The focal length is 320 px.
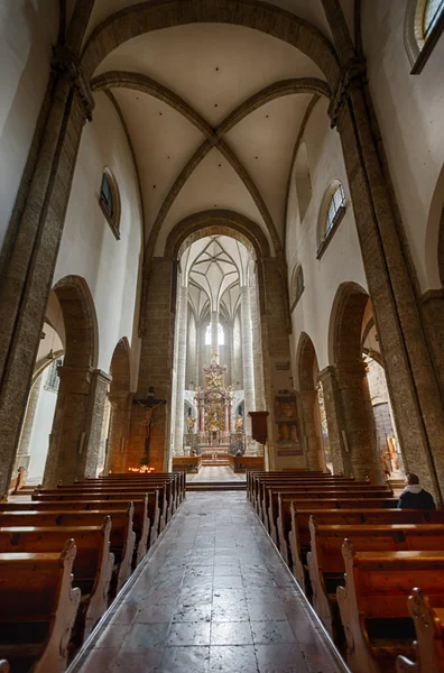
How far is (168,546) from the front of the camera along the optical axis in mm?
4578

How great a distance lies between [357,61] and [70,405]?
10044 mm

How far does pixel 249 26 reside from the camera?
8211mm

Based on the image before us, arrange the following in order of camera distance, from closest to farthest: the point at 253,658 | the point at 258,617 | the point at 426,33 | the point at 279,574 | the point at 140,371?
the point at 253,658
the point at 258,617
the point at 279,574
the point at 426,33
the point at 140,371

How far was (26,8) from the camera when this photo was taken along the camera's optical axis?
223 inches

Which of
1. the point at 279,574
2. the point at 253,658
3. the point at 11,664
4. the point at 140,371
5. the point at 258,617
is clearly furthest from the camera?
the point at 140,371

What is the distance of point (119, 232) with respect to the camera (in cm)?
1022

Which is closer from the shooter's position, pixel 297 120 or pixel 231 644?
pixel 231 644

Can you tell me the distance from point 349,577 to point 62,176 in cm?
715

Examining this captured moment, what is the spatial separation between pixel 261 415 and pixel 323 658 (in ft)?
33.2

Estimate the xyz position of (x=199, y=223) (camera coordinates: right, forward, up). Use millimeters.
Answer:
(-1049, 14812, 5142)

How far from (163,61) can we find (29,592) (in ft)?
40.0

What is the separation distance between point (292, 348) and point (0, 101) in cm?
1071

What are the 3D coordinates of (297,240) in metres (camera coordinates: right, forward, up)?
(2.81, 12.05, 3.56)

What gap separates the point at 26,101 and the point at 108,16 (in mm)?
3873

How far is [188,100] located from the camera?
1073 centimetres

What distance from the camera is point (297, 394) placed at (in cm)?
1194

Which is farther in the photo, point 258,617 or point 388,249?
point 388,249

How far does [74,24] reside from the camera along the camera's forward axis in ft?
22.6

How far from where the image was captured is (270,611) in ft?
9.19

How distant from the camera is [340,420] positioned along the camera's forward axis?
8102mm

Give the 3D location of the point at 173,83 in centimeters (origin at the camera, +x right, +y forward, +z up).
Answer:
(-152, 1012, 789)

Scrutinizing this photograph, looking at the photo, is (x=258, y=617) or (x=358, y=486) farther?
(x=358, y=486)
